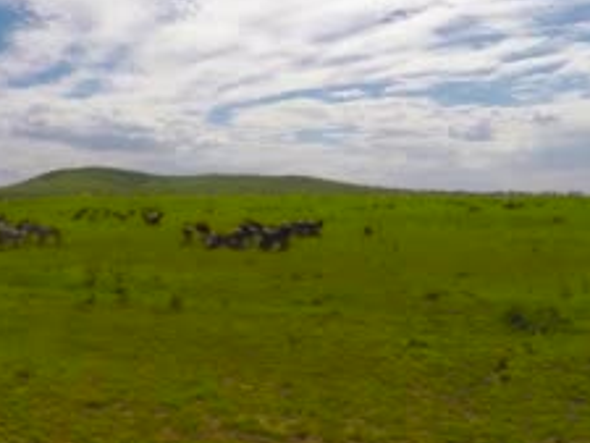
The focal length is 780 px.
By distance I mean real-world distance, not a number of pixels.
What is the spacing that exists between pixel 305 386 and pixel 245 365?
6.28 ft

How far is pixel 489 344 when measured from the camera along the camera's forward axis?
19.3 m

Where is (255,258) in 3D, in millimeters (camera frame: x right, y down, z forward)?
(-1865, 1633, 34956)

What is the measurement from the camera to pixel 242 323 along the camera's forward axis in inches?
832

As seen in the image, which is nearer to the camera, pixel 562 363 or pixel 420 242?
pixel 562 363

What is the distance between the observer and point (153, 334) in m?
19.6

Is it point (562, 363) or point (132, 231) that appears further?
point (132, 231)

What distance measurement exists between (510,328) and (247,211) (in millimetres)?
42872

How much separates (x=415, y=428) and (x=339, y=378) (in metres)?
3.07

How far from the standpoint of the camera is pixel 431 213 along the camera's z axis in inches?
2227

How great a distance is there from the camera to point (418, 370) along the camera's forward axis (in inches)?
667

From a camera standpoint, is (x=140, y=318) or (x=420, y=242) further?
(x=420, y=242)

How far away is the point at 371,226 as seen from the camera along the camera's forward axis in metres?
48.0

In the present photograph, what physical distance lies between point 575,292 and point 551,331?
6.02 meters

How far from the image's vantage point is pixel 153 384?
50.4ft

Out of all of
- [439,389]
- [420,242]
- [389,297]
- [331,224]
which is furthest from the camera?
[331,224]

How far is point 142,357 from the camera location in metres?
17.4

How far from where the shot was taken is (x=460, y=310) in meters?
23.4

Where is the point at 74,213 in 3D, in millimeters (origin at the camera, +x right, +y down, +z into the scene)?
(-17648, -575, 60494)

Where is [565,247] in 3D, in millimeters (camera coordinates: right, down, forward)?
(12539, 1181, 38912)

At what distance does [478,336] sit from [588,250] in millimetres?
19972

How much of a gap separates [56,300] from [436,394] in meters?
13.4

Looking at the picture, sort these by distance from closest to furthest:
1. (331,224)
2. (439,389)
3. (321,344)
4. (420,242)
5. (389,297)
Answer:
(439,389) → (321,344) → (389,297) → (420,242) → (331,224)
